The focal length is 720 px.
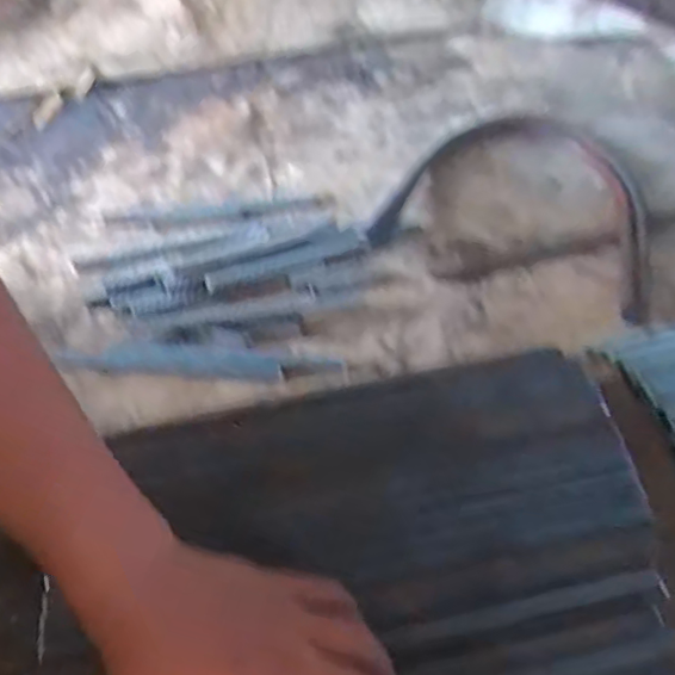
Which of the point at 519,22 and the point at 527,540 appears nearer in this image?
the point at 527,540

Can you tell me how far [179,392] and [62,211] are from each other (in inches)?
9.63

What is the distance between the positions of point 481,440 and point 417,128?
0.387 metres

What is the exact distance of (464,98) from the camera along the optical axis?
29.10 inches

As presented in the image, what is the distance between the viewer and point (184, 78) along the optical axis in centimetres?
77.4

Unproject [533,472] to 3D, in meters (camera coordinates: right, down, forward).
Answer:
(0.117, 0.081, 0.432)

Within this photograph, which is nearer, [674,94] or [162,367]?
[162,367]

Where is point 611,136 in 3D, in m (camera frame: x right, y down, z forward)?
(0.261, -0.192, 0.689)

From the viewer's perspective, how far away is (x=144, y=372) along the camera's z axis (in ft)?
1.738

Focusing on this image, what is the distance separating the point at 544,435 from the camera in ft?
1.453

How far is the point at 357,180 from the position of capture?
26.24 inches

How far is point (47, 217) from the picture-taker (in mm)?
645

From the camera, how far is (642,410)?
48.9cm

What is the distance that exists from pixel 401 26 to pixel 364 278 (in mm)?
425

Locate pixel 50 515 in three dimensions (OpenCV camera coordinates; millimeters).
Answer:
(-123, 76, 309)

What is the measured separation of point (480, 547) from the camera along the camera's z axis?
1.350 ft

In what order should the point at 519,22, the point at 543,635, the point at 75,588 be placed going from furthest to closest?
the point at 519,22 → the point at 543,635 → the point at 75,588

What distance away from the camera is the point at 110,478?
32.5 centimetres

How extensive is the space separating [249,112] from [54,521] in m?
0.526

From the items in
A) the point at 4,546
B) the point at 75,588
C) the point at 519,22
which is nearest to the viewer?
the point at 75,588

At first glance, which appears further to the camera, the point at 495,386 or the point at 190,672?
the point at 495,386

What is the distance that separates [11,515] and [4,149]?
1.721ft

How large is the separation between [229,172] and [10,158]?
0.224m
